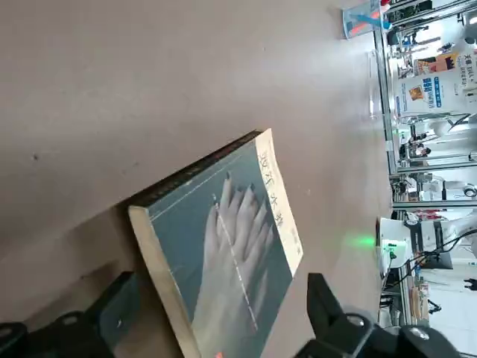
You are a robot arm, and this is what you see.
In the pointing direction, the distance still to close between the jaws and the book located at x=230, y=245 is 6.2cm.
